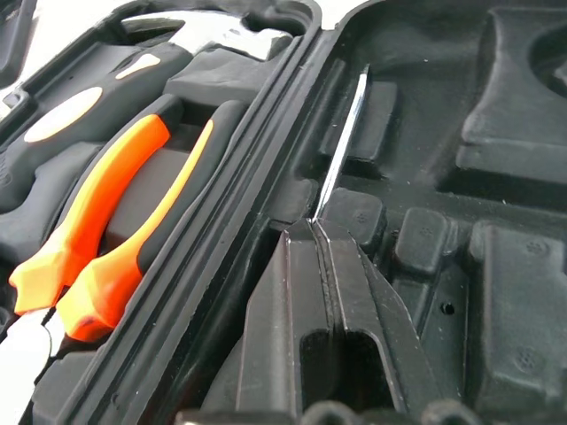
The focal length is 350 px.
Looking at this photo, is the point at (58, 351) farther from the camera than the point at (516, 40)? no
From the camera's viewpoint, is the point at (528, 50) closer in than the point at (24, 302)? no
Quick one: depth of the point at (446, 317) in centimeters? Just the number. 9.3
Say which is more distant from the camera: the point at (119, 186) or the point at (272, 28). point at (272, 28)
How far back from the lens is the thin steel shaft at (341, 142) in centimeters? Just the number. 13.0
